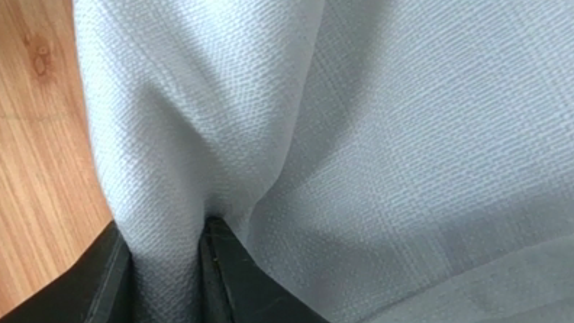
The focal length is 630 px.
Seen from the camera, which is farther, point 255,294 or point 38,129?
point 38,129

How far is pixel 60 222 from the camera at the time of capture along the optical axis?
7.47 inches

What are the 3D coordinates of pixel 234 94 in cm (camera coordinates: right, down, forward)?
(-1.0, -1.3, 11.8)

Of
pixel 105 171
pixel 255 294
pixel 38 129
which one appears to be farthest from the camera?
pixel 38 129

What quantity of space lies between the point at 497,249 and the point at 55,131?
12.5cm

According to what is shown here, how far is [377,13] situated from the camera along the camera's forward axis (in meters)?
0.12

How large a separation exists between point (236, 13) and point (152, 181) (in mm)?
34

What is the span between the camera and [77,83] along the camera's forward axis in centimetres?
17.2

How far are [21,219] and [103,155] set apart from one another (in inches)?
4.05

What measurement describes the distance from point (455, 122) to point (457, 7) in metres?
0.02

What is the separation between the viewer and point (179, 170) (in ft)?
0.39

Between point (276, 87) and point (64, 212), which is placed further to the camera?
point (64, 212)

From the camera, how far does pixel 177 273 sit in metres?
0.12

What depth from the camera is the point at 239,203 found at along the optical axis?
0.13m

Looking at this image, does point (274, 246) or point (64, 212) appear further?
point (64, 212)

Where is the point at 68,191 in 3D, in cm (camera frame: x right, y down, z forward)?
(-6.7, 0.9, 18.5)

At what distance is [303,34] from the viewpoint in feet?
0.38

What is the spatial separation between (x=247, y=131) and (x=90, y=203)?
8.0 centimetres

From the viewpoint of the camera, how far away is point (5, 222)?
205 millimetres

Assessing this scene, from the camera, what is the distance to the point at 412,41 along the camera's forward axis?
0.12 meters

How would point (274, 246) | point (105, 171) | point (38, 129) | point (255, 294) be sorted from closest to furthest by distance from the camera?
1. point (255, 294)
2. point (105, 171)
3. point (274, 246)
4. point (38, 129)

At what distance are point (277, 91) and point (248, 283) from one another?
1.51 inches

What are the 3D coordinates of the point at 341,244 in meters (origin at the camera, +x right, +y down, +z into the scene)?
(0.011, 0.017, 0.135)
